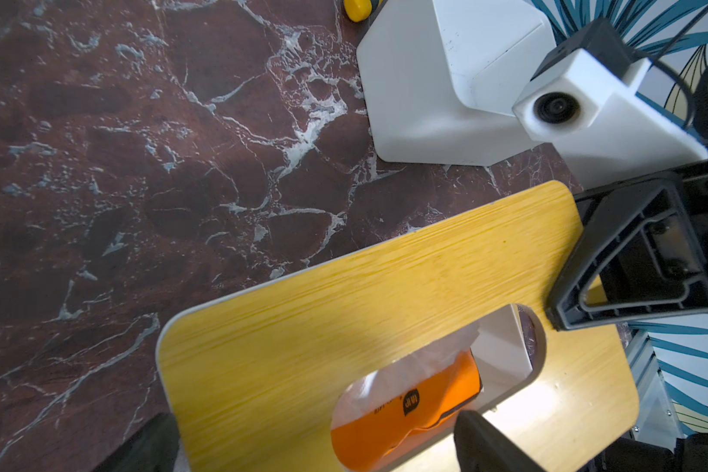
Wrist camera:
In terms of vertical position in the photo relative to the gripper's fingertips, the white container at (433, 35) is further up.
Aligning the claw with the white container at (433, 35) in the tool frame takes 9 cm to the right and 13 cm up.
